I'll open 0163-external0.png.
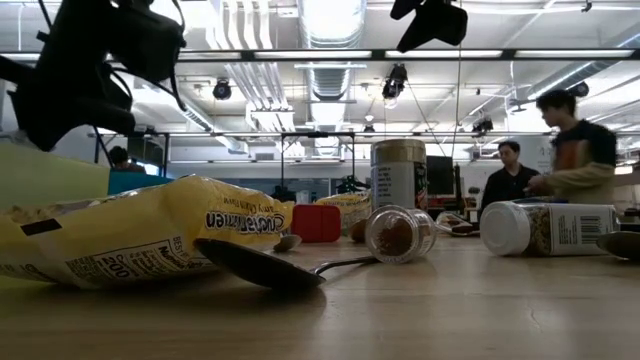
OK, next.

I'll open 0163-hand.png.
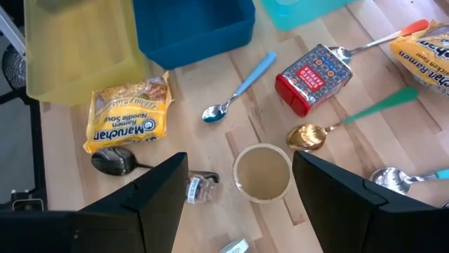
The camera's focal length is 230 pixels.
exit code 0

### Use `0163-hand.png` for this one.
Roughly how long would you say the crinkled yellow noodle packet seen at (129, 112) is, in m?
0.137

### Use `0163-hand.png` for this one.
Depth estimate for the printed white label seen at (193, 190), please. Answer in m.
0.302

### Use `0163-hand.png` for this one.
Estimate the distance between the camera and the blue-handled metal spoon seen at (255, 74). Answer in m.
0.362

